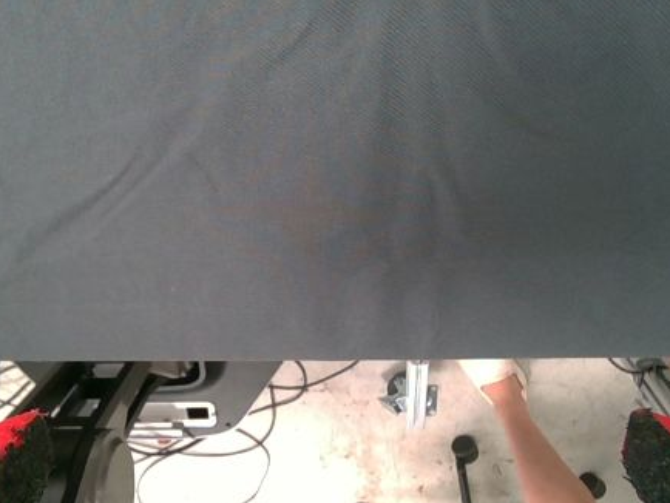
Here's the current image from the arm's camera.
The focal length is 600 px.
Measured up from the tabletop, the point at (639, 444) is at 5 inches.
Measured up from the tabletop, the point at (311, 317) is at 0 inches.
